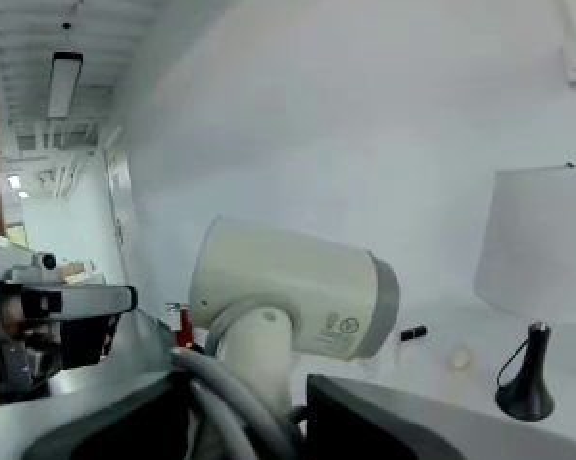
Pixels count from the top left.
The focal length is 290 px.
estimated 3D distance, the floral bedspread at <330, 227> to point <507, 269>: No floral bedspread visible.
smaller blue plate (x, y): Smaller blue plate not visible.
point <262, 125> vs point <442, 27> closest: Point <442, 27>.
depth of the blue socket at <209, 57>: Blue socket not visible.
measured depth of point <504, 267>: 32.7 centimetres.
